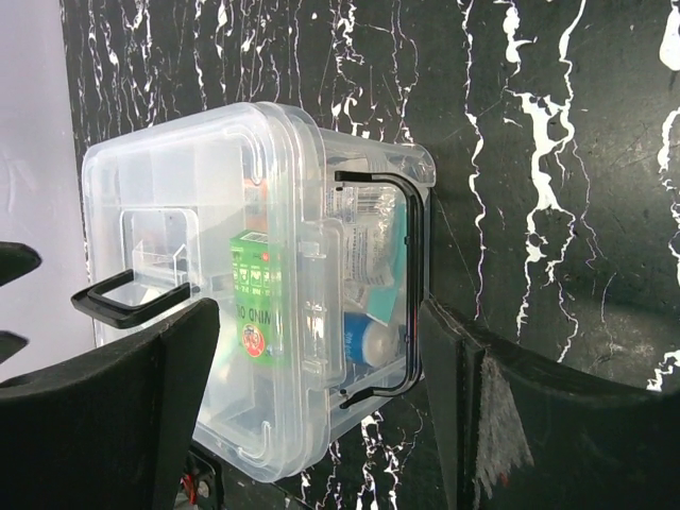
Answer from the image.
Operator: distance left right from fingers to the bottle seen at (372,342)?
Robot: 2.9 cm right
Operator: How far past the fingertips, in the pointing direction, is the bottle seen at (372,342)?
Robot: 4.8 cm
